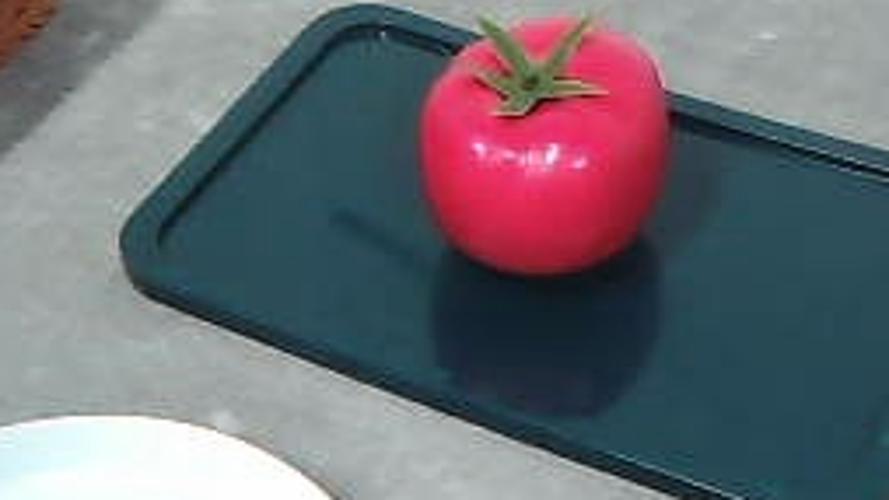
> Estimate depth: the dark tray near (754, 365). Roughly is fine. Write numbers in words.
forty-nine centimetres
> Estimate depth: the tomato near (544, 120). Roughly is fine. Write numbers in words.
forty-seven centimetres
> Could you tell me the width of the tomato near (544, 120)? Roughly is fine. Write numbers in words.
seven centimetres
